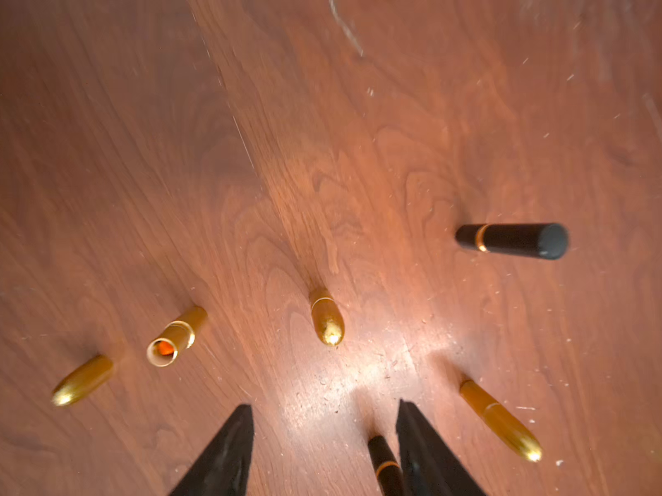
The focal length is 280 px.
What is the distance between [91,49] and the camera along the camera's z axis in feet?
0.646

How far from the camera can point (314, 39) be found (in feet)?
0.698

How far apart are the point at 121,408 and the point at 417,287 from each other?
0.260 m

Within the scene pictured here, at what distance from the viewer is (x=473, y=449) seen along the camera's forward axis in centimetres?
26.1

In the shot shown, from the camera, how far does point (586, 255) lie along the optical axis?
0.841 ft

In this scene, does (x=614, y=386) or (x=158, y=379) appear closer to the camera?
(x=158, y=379)

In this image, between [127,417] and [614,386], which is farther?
[614,386]

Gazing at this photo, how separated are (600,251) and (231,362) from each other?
1.121 ft

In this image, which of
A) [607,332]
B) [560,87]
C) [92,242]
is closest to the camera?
[92,242]

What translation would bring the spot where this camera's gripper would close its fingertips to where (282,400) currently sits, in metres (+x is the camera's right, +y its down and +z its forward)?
(-0.041, 0.069, 0.140)

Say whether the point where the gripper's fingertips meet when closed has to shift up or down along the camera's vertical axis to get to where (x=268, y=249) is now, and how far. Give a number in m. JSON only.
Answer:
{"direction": "up", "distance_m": 0.052}

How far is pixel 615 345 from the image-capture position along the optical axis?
27.0 centimetres

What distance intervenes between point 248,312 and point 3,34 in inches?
9.59

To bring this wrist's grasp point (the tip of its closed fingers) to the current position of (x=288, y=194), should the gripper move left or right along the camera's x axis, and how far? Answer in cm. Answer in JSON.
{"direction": "left", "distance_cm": 3.3}

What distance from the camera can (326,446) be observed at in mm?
242

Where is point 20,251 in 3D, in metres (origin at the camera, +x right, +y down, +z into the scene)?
(-0.230, 0.003, 0.203)

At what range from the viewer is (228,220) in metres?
0.217

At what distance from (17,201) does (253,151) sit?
17.2cm

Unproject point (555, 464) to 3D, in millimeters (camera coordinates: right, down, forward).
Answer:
(225, 203, 275)

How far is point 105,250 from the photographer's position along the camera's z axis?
0.685 ft

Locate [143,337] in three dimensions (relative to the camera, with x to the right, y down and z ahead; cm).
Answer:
(-14.9, 6.7, 21.7)

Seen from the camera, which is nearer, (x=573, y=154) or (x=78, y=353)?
(x=78, y=353)

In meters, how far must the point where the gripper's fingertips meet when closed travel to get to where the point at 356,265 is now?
0.145

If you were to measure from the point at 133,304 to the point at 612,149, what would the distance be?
1.379 ft

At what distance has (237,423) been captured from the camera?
0.080m

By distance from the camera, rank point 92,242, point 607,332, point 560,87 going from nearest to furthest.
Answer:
point 92,242 → point 560,87 → point 607,332

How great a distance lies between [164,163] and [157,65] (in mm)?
65
